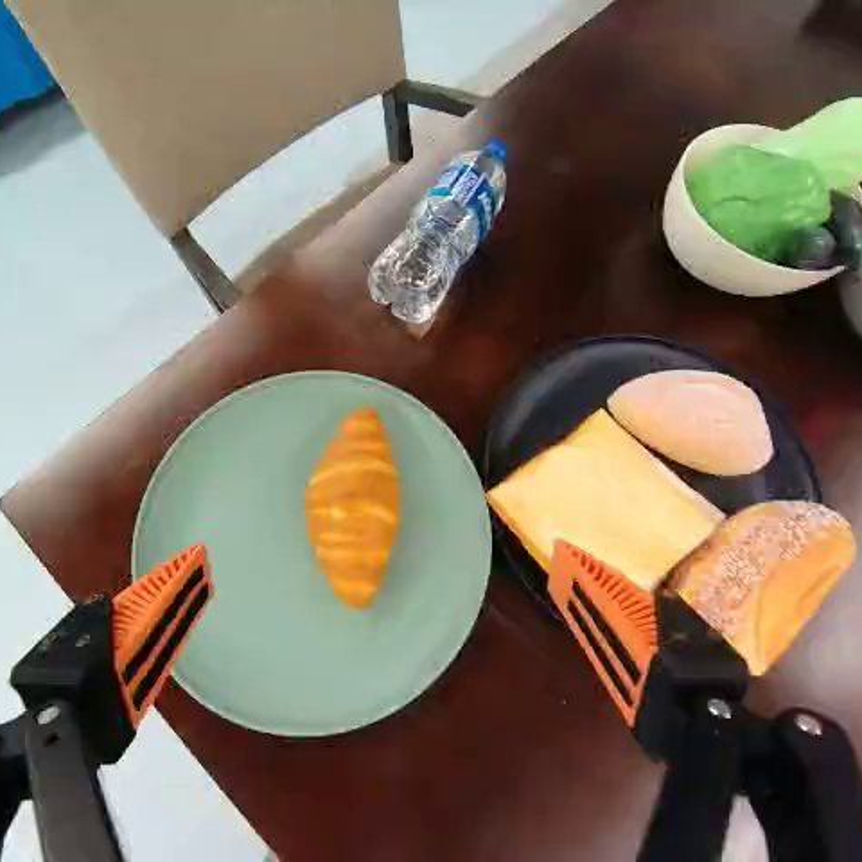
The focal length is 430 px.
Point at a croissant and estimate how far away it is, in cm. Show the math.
Position in the image: (352, 485)
Edges: (351, 412), (351, 606)
Apparent size = 606 − 412 = 194 px
Real size ≈ 13.9 cm
Distance from the camera = focal length × real size / apparent size = 430 × 13.9 / 194 = 30.8 cm
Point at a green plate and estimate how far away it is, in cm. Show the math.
Position in the image: (288, 663)
Edges: (249, 386), (382, 717)
Apparent size = √((382 − 249)² + (717 − 386)²) = 357 px
Real size ≈ 26.0 cm
Distance from the camera = focal length × real size / apparent size = 430 × 26.0 / 357 = 31.3 cm
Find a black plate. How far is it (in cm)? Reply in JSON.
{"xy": [568, 385], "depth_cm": 35.7}
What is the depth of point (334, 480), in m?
0.297
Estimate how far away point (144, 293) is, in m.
1.256
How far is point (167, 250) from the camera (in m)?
1.298
